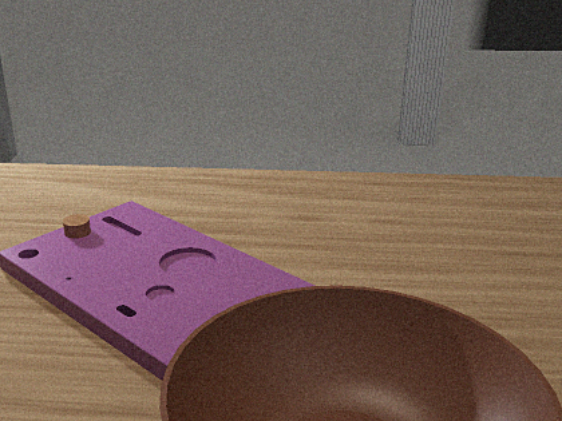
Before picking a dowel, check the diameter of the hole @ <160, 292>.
about 2 cm
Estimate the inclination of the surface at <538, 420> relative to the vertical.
about 26°
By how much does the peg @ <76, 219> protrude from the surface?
about 1 cm
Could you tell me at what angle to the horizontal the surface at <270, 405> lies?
about 33°
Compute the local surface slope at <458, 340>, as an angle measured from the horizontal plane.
about 62°
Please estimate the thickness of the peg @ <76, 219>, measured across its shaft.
about 2 cm
